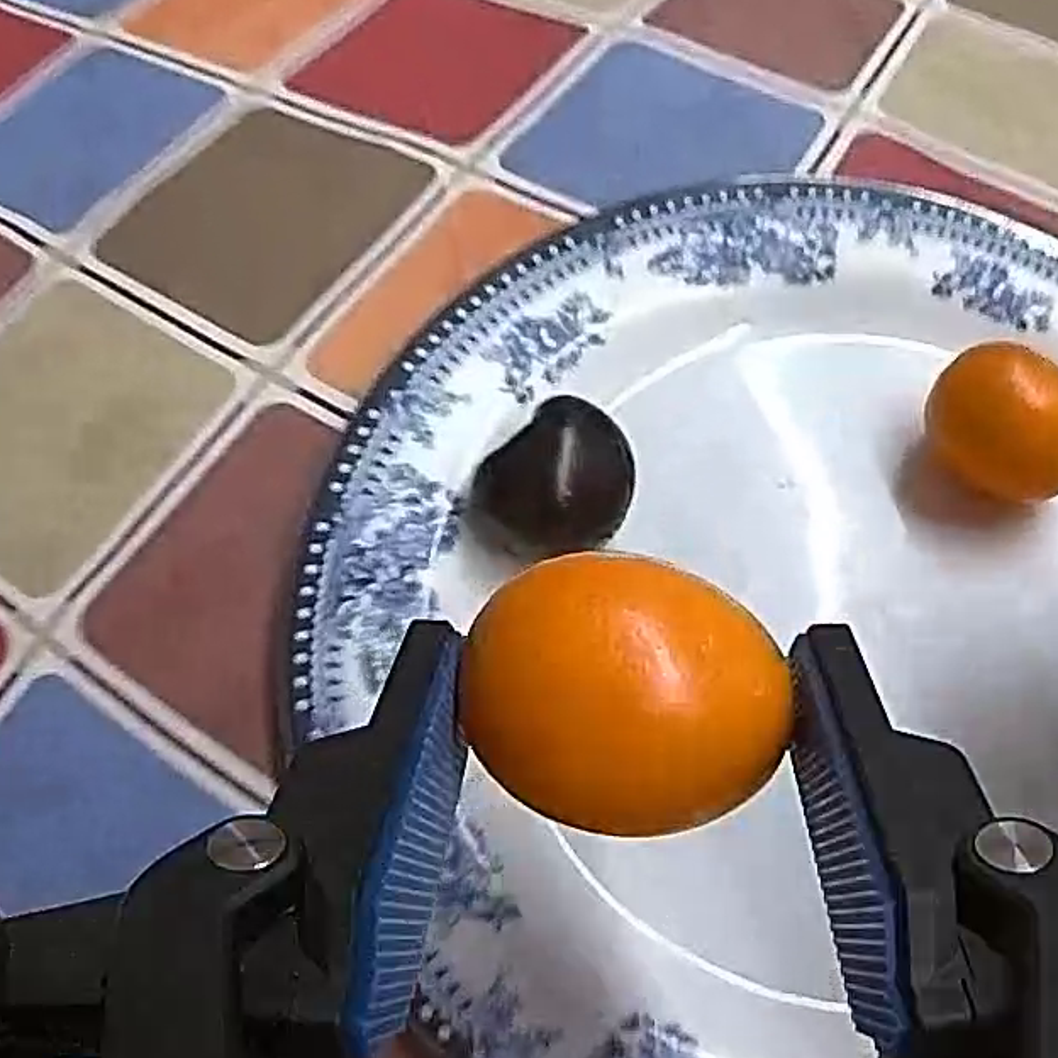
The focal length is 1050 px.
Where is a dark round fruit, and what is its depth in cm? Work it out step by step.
Pixel: (558, 487)
Opposite edges: (503, 540), (620, 431)
Size in pixels = √((620 - 503)² + (540 - 431)²) = 160 px
Actual size ≈ 2.9 cm
Depth = focal length · actual size / size in pixels = 1050 · 2.9 / 160 = 19.0 cm
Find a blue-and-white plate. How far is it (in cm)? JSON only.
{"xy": [653, 999], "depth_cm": 14.4}
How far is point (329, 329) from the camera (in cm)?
22.7
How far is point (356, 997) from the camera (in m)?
0.064
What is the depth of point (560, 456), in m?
0.182
